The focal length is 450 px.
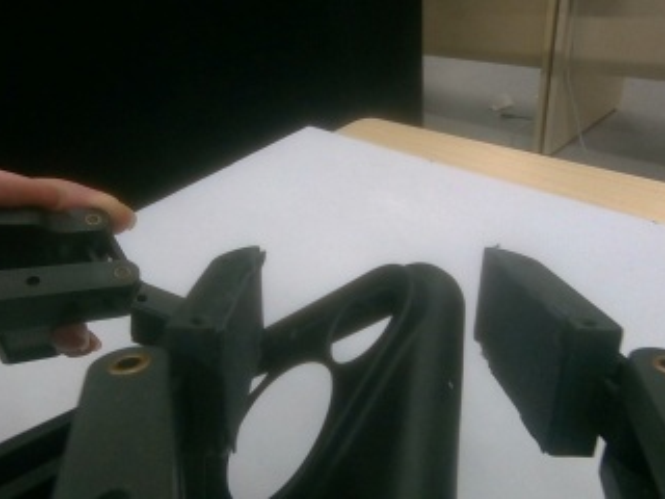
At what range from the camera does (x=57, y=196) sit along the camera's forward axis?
0.140 m

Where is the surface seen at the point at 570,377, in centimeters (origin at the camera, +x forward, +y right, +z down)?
(7.0, 3.7, 2.0)

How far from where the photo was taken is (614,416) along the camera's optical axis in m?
0.068

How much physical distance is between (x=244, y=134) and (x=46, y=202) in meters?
1.218

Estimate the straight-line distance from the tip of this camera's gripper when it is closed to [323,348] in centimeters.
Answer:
2.0

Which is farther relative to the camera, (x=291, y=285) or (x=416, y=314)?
(x=291, y=285)

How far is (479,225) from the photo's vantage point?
35.4cm

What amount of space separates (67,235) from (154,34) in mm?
1073

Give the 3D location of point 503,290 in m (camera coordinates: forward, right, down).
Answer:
(0.088, 0.033, 0.008)

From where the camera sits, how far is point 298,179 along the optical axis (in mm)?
464

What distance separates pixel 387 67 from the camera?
141.9 centimetres

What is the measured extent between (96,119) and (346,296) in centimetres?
102.5

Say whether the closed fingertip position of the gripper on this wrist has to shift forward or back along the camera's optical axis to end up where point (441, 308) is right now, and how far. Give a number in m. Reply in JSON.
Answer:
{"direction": "back", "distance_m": 0.030}

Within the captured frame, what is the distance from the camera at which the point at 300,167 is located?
48.7 cm

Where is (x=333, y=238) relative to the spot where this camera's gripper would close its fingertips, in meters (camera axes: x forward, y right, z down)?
(0.258, -0.008, -0.018)

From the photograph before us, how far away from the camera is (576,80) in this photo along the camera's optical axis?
5.092 feet

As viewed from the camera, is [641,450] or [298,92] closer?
[641,450]

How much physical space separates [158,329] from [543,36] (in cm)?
172.5

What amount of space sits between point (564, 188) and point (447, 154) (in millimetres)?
131

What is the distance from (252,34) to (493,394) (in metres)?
1.242

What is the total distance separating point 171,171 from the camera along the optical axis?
3.713 feet

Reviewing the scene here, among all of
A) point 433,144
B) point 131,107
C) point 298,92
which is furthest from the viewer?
point 298,92

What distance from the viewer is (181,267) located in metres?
0.372

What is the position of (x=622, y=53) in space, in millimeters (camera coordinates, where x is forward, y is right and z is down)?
(1370, 881, -597)

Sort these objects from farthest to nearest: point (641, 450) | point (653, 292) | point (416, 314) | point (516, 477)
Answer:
point (653, 292) → point (516, 477) → point (416, 314) → point (641, 450)

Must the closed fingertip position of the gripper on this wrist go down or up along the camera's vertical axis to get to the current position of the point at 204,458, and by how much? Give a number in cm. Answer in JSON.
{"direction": "down", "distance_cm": 2.4}

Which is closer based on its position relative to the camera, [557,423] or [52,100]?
[557,423]
